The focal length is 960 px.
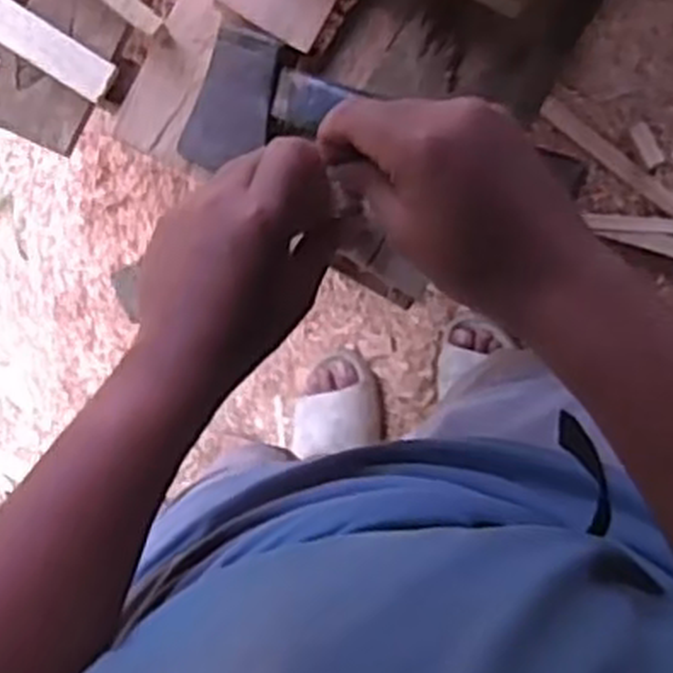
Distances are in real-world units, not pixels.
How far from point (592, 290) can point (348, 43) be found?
1.199 ft

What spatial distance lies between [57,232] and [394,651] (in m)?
1.262

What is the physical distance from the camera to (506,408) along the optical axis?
2.292ft

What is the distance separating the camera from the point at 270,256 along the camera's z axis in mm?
512

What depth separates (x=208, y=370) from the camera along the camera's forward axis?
508mm

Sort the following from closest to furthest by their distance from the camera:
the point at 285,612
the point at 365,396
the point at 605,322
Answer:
the point at 285,612, the point at 605,322, the point at 365,396

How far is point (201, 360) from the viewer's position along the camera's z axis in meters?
0.505

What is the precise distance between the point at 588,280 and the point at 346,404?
0.959m

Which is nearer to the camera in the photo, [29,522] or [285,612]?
[285,612]

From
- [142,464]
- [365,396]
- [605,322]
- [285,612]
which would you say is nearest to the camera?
[285,612]

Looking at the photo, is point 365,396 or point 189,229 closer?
point 189,229

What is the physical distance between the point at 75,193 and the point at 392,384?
0.532 m

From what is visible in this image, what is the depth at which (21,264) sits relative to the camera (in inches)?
61.62

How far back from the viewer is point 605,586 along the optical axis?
1.321 feet

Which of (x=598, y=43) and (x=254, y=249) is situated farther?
(x=598, y=43)

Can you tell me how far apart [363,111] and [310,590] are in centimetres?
22.2

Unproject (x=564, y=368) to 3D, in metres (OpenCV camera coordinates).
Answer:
(0.102, 0.015, 0.434)

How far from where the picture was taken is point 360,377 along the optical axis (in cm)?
140.6

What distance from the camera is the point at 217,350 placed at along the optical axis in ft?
1.670

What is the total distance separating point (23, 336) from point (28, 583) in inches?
49.41

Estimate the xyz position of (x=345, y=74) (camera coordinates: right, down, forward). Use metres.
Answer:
(0.006, -0.193, 0.715)

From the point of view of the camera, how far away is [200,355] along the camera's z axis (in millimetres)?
505

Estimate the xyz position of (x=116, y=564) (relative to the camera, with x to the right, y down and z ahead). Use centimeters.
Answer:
(-11.0, 11.4, 47.1)
